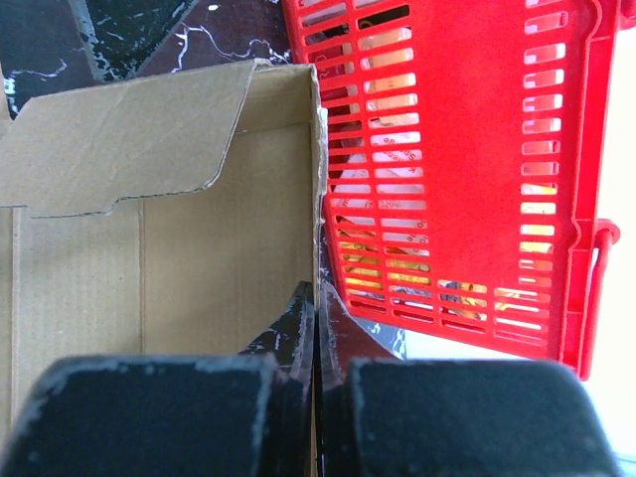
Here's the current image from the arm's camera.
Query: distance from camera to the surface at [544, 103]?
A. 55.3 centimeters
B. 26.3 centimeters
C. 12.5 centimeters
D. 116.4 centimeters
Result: B.
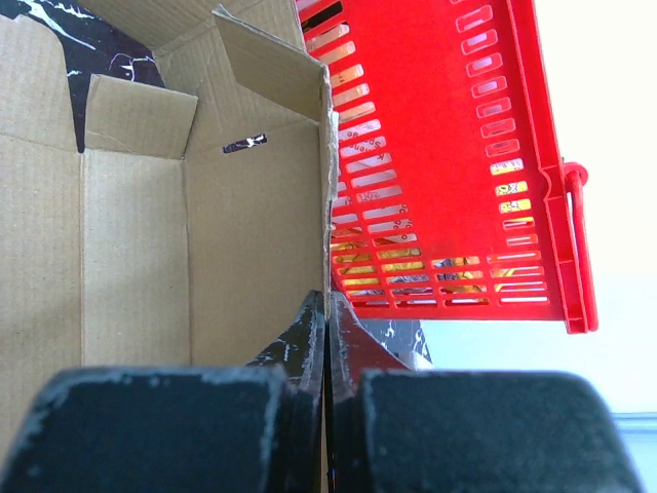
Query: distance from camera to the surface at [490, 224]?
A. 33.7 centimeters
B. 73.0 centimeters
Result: A.
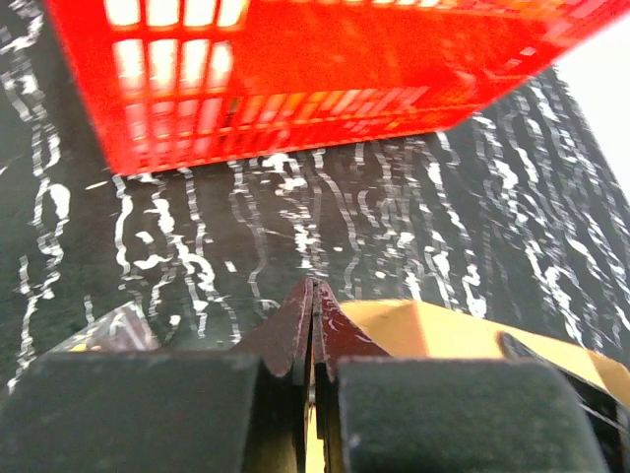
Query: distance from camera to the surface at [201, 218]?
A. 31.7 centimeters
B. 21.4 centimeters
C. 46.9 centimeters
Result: A.
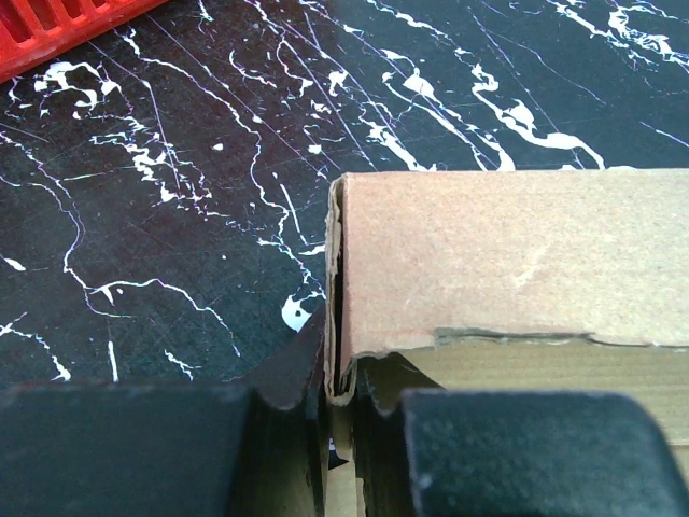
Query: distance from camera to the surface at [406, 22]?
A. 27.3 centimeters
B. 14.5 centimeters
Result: A.
